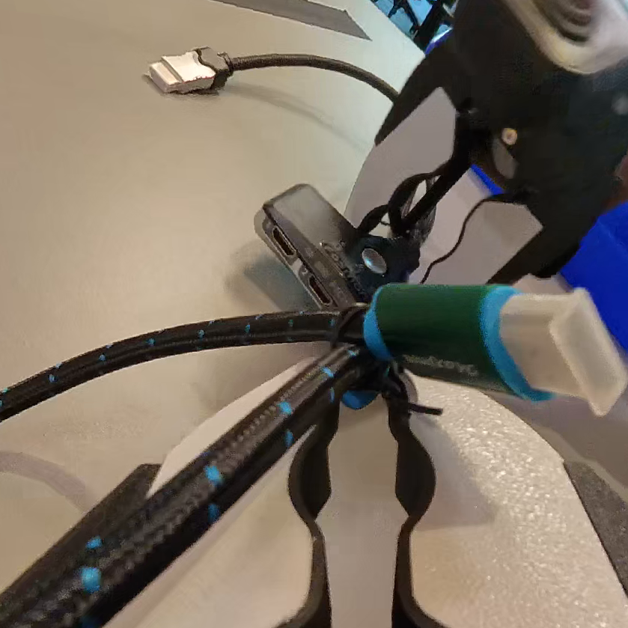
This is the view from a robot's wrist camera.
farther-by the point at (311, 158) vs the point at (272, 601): 13.1 in
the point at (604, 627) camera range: 2.4 in
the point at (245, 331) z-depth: 5.2 in
